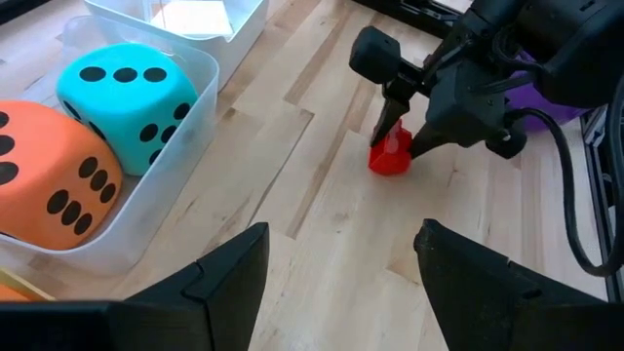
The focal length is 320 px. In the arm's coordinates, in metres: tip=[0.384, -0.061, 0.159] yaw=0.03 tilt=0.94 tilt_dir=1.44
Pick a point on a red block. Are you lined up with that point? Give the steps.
Red block: at (389, 157)
Spot straight below the gripper: (282, 316)
Error right in the picture ≈ 0.101 m
Error up in the picture ≈ 0.153 m
Picture right, in the arm's axes = (cos(yaw), sin(yaw)) = (cos(0.03), sin(0.03)) = (1.000, 0.030)
Picture up, in the arm's axes = (-sin(yaw), cos(yaw)) = (-0.030, 1.000)
Move = error right × picture right + error up × picture up = 0.101 × (1.000, 0.030) + 0.153 × (-0.030, 1.000) = (0.096, 0.156) m
Goal = tip + move = (0.384, -0.061) + (0.096, 0.156) = (0.480, 0.095) m
Distance to move = √(0.096² + 0.156²) = 0.183 m
Lined up (within 0.02 m)? 0.183 ≥ 0.02, so no
